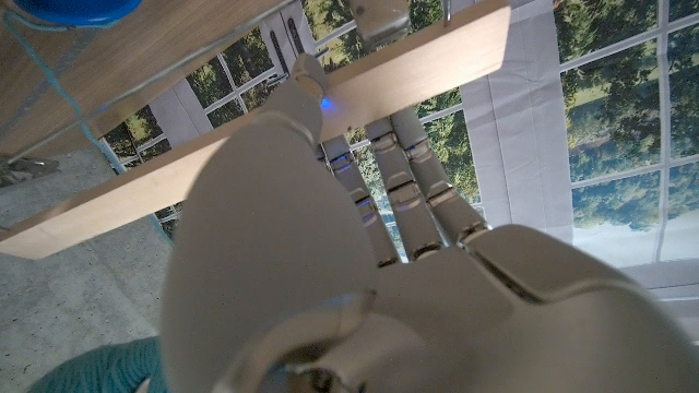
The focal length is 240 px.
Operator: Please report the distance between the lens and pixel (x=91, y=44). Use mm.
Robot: ~325 mm
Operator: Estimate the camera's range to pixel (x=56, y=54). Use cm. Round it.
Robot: ~31 cm
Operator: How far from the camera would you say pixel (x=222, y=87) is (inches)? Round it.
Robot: ~23 in
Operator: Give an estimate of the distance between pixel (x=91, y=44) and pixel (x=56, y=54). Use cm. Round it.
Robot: ~4 cm
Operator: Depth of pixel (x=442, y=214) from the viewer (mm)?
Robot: ~111 mm
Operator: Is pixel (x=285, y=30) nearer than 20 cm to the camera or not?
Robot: no
